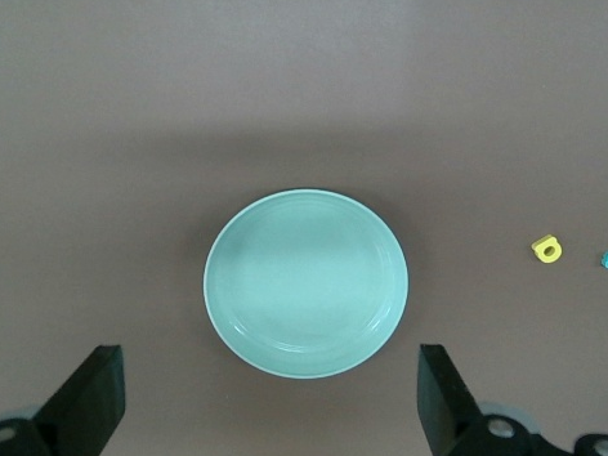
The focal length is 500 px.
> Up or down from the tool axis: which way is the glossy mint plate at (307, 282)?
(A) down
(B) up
(A) down
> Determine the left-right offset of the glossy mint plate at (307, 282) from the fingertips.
right: 0.013 m
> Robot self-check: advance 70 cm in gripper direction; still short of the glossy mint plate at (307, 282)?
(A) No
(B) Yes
(A) No
